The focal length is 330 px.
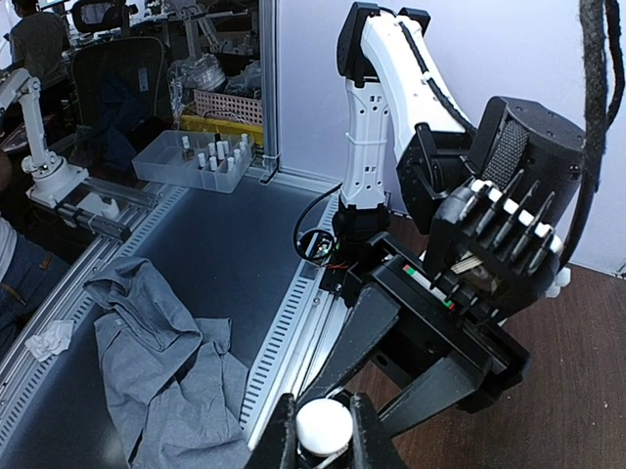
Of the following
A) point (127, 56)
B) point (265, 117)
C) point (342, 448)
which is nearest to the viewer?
point (342, 448)

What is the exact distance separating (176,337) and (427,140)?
0.446 metres

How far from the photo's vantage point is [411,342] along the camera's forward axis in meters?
0.145

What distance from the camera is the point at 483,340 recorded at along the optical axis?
0.421 ft

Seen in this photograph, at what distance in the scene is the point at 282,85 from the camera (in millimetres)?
662

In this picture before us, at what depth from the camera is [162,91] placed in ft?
3.612

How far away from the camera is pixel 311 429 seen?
0.230ft

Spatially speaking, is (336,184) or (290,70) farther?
(336,184)

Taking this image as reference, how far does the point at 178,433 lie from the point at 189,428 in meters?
0.016

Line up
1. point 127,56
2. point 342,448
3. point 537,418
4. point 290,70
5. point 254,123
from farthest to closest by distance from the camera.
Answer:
point 127,56 → point 254,123 → point 290,70 → point 537,418 → point 342,448

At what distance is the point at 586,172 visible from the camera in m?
0.067

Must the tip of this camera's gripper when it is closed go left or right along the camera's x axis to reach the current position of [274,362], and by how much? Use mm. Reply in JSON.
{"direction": "left", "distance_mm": 68}

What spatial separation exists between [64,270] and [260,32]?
0.740 meters

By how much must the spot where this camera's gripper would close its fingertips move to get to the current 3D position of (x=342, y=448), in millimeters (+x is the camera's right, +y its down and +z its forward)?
(4, -6, -29)

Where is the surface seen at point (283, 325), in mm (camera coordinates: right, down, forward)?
(-56, 153, 526)

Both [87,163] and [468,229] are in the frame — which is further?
[87,163]

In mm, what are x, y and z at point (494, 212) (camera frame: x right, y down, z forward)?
(42, -5, 71)

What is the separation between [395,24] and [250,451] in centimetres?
55.1

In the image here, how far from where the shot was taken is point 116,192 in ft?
2.393

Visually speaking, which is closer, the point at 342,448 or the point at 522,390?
the point at 342,448

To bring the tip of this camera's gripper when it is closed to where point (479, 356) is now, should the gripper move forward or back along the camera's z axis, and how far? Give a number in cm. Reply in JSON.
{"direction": "forward", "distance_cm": 3.0}

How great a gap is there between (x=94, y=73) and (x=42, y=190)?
2.333 ft

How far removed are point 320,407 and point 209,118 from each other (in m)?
0.920

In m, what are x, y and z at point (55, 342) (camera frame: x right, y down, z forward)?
(-0.472, 0.198, 0.445)

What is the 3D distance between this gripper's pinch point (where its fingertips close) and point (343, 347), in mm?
37

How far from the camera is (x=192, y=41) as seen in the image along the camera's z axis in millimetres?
1050

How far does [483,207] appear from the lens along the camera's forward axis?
0.243 feet
